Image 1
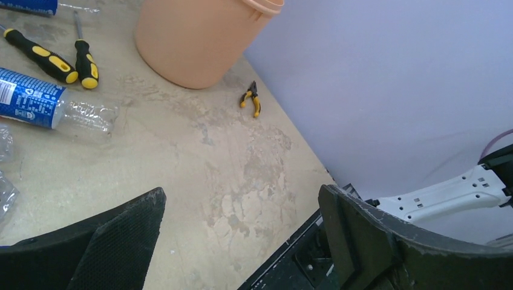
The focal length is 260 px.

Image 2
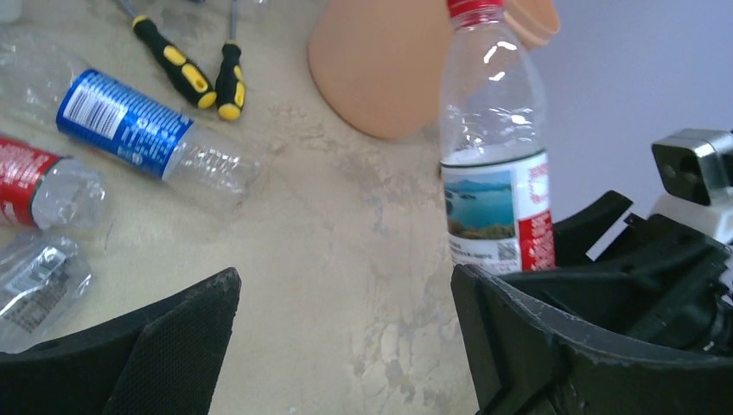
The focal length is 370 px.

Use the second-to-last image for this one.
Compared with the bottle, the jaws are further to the right in the image.
